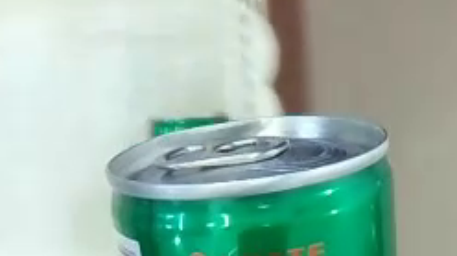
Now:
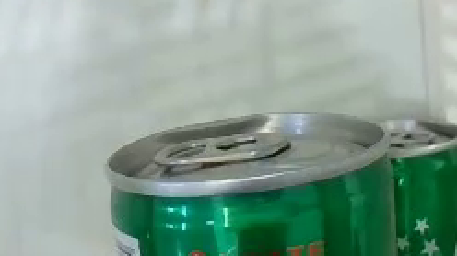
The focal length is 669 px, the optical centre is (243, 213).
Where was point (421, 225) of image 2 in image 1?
hidden
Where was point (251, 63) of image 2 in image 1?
[131, 85]
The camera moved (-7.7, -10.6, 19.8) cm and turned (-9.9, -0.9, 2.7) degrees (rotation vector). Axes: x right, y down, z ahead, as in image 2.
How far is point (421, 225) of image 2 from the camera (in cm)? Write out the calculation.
Match in image 1: hidden, so can't triangulate
Depth by eye ≈ 19.4 cm
